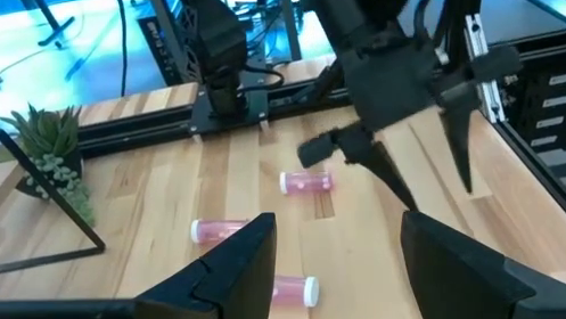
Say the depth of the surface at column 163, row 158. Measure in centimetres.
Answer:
Depth: 57.0 cm.
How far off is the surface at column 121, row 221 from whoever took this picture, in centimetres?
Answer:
The depth is 48.5 cm.
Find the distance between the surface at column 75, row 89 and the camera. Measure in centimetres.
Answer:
283.7 cm or so.
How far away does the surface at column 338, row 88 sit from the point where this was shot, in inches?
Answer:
I'd say 23.2 in.
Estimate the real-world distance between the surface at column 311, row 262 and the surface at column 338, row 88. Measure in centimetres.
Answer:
Close to 31.1 cm.
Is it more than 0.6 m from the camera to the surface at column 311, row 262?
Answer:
no
